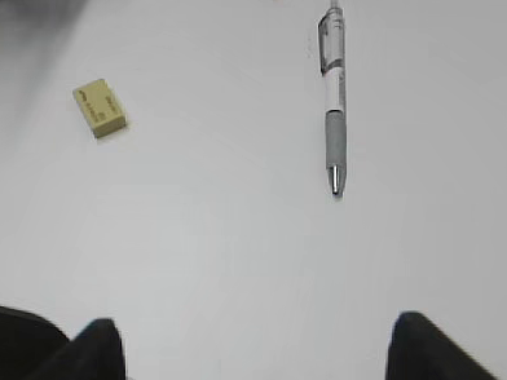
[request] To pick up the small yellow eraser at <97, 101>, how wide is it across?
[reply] 2.1 centimeters
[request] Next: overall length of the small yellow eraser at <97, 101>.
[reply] 3.4 centimeters
